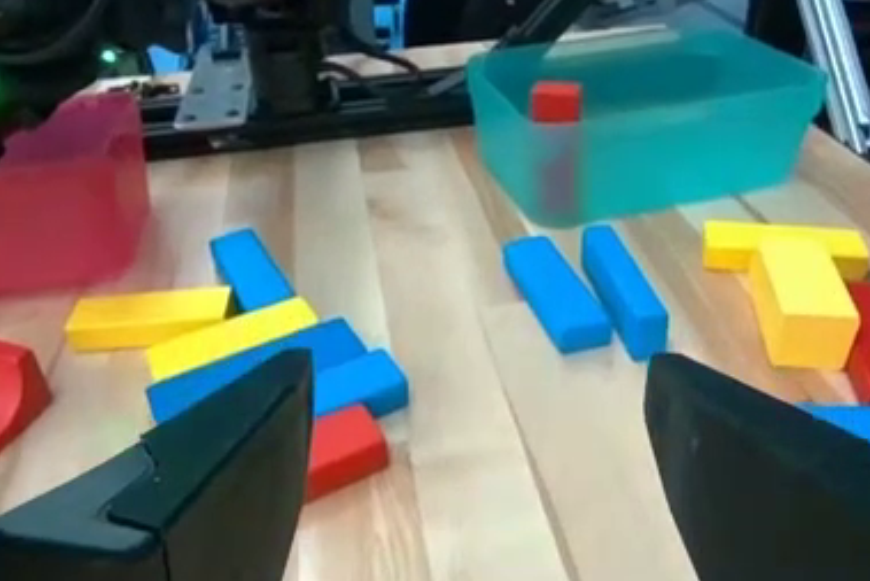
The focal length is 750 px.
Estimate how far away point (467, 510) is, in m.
0.266
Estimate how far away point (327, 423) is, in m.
0.285
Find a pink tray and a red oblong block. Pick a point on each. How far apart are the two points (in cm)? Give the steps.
Pink tray: at (28, 226), depth ≈ 36.8 cm
Red oblong block: at (350, 448), depth ≈ 27.4 cm
Offset across the image ≈ 18.9 cm
Depth offset = 36.8 - 27.4 = 9.4 cm
Straight-line distance = sqrt(offset across the image^2 + depth offset^2) = sqrt(18.9^2 + 9.4^2) = 21.1 cm
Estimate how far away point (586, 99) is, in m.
0.502
